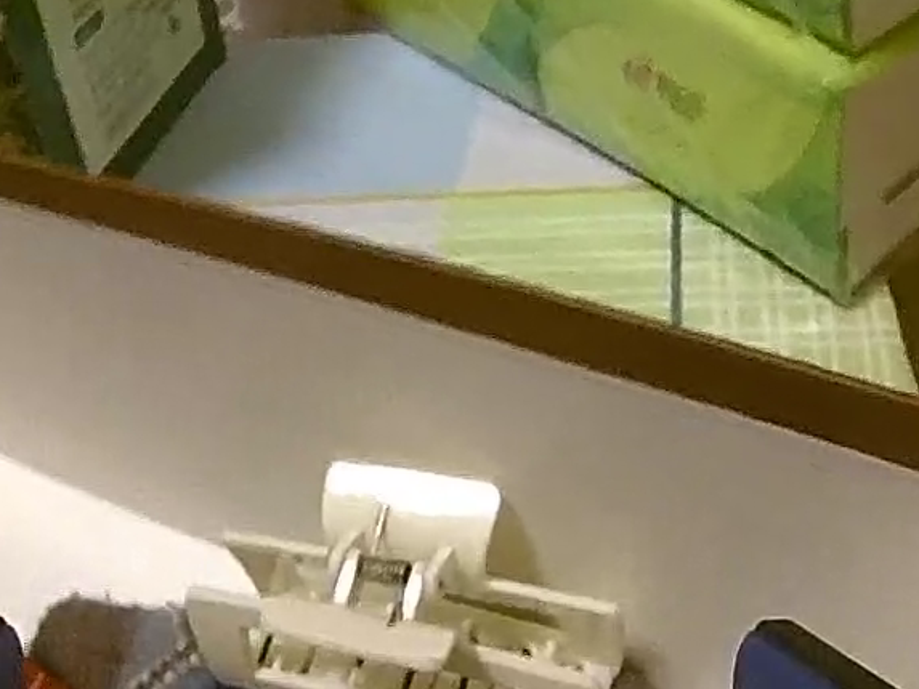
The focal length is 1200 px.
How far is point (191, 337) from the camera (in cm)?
24.2
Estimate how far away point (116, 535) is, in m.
0.311
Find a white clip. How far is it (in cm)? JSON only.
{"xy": [379, 622], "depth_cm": 21.4}
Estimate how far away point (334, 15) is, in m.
0.503
